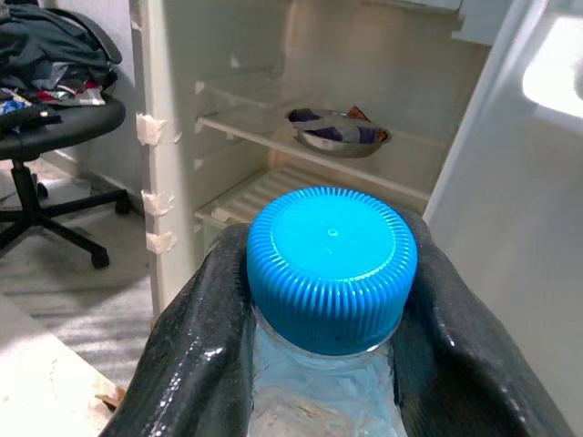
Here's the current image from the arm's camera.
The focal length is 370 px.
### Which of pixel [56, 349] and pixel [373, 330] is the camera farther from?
pixel [56, 349]

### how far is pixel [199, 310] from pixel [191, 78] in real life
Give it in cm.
54.8 cm

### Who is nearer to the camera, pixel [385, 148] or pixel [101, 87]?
pixel [385, 148]

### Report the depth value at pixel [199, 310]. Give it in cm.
6.1 cm

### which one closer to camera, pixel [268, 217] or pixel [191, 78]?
pixel [268, 217]

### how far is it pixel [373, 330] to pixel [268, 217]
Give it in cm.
2.9 cm

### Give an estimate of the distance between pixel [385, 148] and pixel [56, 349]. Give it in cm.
93.4 cm

